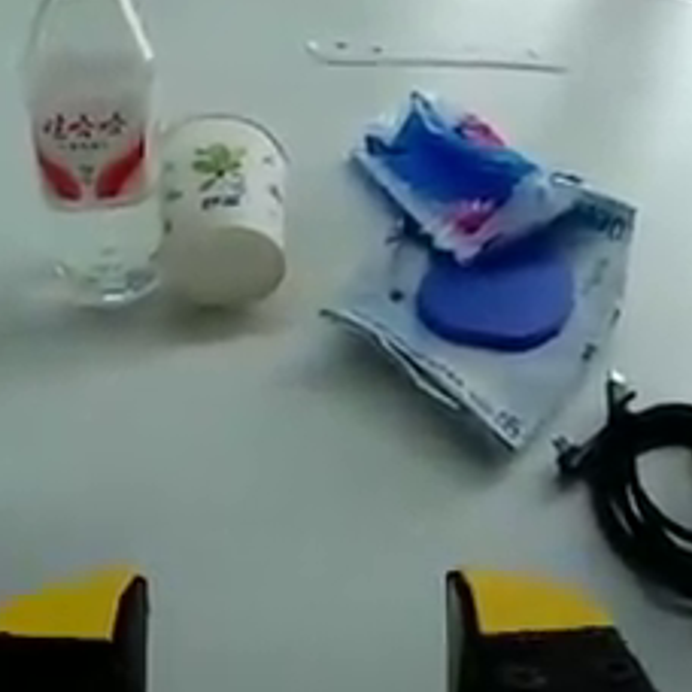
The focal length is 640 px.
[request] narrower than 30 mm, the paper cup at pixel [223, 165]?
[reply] Nope
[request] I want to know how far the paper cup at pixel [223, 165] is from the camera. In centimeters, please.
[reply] 29.1
